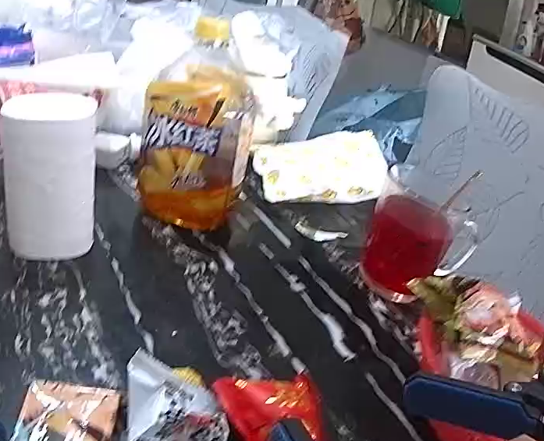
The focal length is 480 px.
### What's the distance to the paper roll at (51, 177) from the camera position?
Approximately 336 mm

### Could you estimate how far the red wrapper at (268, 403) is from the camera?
Approximately 264 mm

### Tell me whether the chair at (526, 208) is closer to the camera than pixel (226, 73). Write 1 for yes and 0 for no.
0

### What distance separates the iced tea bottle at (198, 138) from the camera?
Approximately 416 mm

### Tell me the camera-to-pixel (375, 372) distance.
Approximately 359 mm

